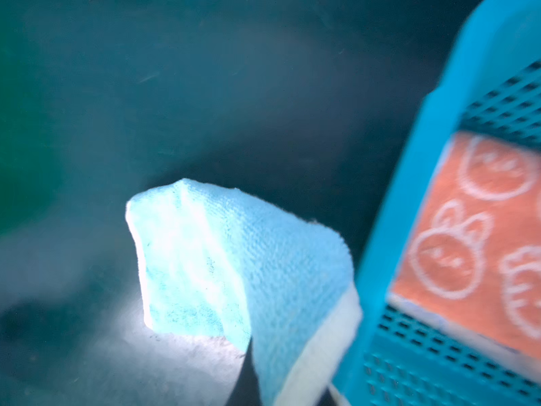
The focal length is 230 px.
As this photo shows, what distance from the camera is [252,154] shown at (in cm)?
22.1

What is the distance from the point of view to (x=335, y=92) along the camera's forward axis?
20.7 centimetres

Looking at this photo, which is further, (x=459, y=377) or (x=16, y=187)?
(x=16, y=187)

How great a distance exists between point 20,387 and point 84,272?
15.6cm

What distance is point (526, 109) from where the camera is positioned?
151 millimetres

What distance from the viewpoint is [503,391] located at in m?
0.199

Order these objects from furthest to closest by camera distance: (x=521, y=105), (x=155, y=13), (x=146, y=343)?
1. (x=146, y=343)
2. (x=155, y=13)
3. (x=521, y=105)

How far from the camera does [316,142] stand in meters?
0.212

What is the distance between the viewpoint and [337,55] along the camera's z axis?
20.3cm

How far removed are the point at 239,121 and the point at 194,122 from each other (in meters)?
0.047

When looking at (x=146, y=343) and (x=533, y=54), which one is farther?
(x=146, y=343)

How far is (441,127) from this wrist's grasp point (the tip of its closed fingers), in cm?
11.9

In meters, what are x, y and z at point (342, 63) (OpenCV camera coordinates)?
(0.066, -0.120, 0.203)

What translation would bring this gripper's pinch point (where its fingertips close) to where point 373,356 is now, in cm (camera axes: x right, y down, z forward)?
(8.6, 7.3, 9.8)

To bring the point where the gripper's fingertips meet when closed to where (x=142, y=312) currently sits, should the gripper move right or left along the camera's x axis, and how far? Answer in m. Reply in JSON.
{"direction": "left", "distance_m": 0.135}

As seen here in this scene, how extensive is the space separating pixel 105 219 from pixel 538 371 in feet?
1.298

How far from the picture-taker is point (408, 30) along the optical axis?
0.194 metres

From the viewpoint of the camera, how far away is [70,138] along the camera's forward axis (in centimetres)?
24.5

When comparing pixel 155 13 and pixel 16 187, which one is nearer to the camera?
pixel 155 13

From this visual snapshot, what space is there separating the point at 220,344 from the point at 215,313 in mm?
52

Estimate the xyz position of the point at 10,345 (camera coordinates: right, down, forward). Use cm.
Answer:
(-30.4, 15.6, 27.3)

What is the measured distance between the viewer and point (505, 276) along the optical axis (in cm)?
16.3

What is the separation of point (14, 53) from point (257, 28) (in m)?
0.280

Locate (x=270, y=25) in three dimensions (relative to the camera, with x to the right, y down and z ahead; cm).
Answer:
(0.0, -15.9, 20.9)

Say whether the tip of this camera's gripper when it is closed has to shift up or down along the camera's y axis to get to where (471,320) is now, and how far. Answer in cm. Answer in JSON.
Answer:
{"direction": "down", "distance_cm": 3.4}

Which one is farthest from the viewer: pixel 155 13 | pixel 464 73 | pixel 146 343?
pixel 146 343

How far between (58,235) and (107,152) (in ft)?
0.351
